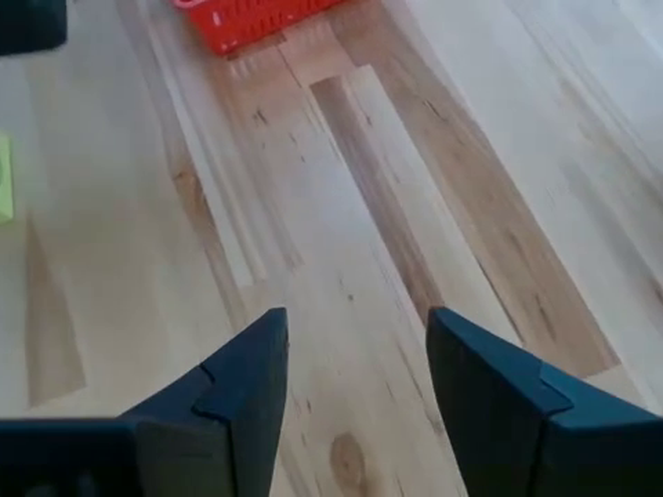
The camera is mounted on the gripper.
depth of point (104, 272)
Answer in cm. It's 26 centimeters away.
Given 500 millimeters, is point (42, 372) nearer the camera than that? Yes.
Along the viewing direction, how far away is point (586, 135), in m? About 0.28 meters.
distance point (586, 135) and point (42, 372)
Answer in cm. I get 35 centimeters.
